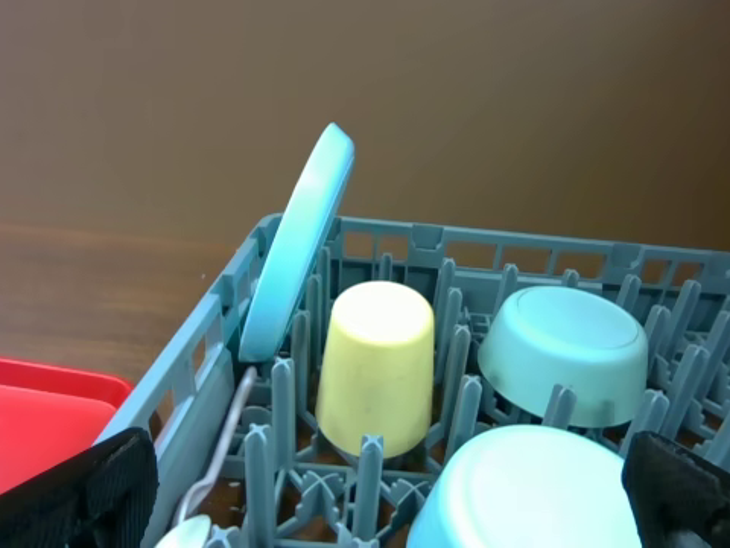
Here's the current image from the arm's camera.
the blue bowl at (517, 487) depth: 19.9 cm
the point at (5, 133) depth: 60.3 cm
the point at (312, 489) depth: 27.0 cm
estimated 3D distance, the point at (5, 133) to the blue bowl at (517, 487): 68.4 cm
